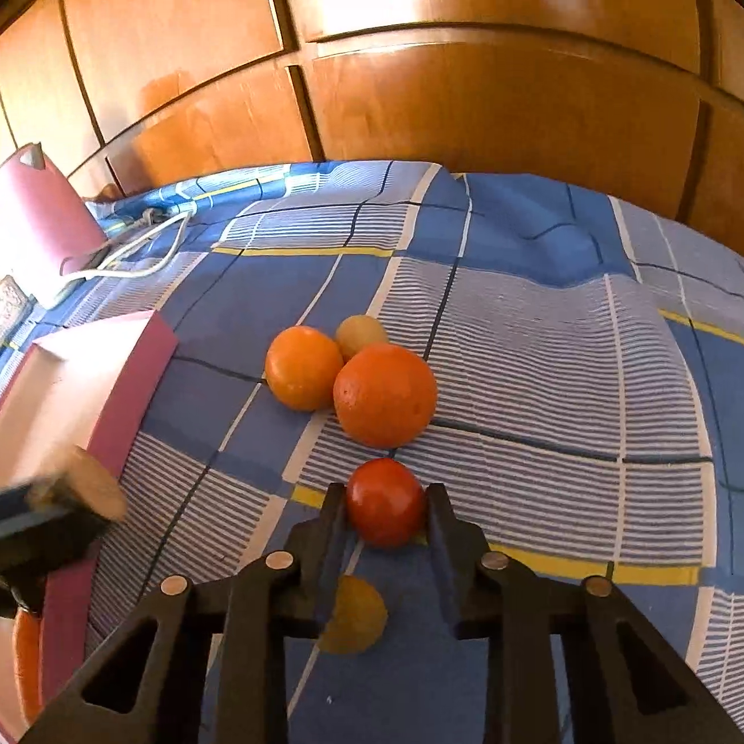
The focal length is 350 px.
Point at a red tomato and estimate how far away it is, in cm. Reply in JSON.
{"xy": [385, 499], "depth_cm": 10.5}
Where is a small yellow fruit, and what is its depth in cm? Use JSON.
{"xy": [356, 624], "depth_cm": 8.9}
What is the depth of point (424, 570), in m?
0.112
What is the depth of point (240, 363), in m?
0.181
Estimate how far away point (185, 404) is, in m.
0.168
